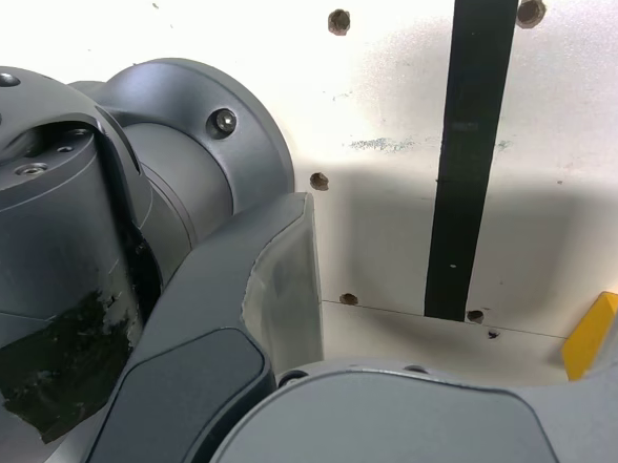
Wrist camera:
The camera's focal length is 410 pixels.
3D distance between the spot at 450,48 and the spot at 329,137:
5.7 cm
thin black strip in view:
YES
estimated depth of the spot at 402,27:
14.7 cm
